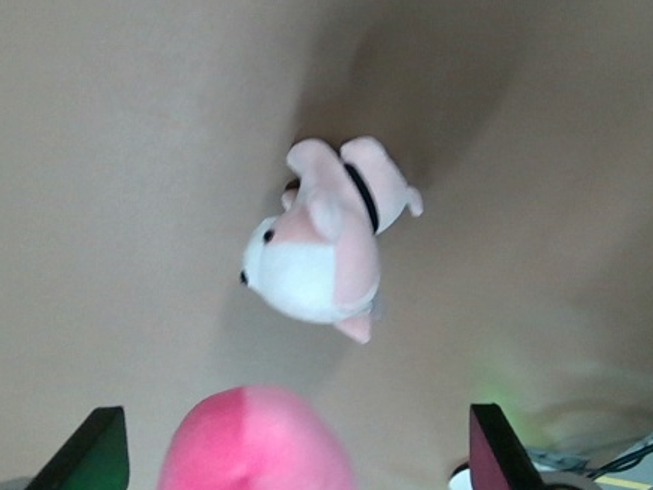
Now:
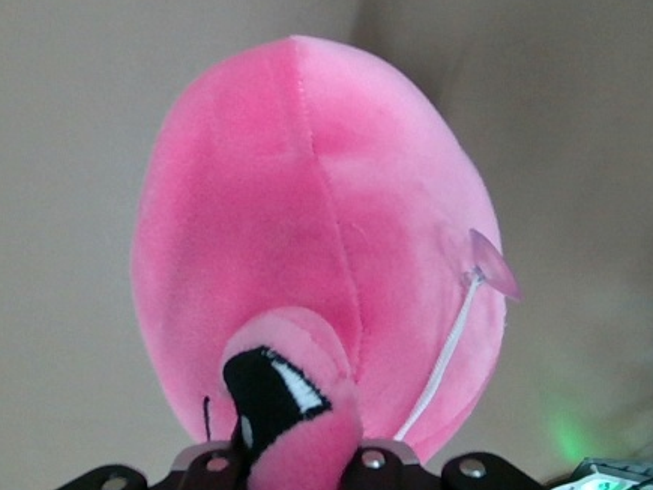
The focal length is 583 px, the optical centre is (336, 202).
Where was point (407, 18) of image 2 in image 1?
[410, 53]
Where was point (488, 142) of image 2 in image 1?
[468, 171]
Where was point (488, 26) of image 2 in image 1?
[485, 70]
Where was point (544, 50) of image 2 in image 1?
[533, 98]
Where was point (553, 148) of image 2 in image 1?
[526, 184]
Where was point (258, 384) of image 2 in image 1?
moved
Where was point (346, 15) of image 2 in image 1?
[352, 42]
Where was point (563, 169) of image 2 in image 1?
[532, 203]
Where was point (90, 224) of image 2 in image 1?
[81, 193]
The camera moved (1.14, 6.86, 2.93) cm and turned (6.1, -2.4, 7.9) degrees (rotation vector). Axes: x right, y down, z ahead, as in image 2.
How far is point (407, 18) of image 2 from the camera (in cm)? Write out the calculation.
In image 1: (410, 53)
Lens distortion: small
Without the rotation = (410, 53) rotated by (-6.1, 2.4, -7.9) degrees = (416, 107)
Parallax in y = 107 − 18 = 89 px
Pixels from centre = 107 − 202 = -95 px
Depth = (focal length × move down − pixels from centre × move ahead) / parallax = (583 × 6.86 − (-95) × 2.93) / 89 = (3999.38 − (-278.35)) / 89 = 4277.73 / 89 = 48.1 cm
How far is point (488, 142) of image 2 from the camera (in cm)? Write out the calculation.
In image 1: (468, 171)
Lens distortion: small
Without the rotation = (468, 171) rotated by (-6.1, 2.4, -7.9) degrees = (492, 213)
Parallax in y = 213 − 142 = 71 px
Pixels from centre = 213 − 202 = 11 px
Depth = (focal length × move down − pixels from centre × move ahead) / parallax = (583 × 6.86 − 11 × 2.93) / 71 = (3999.38 − 32.23) / 71 = 3967.15 / 71 = 55.9 cm
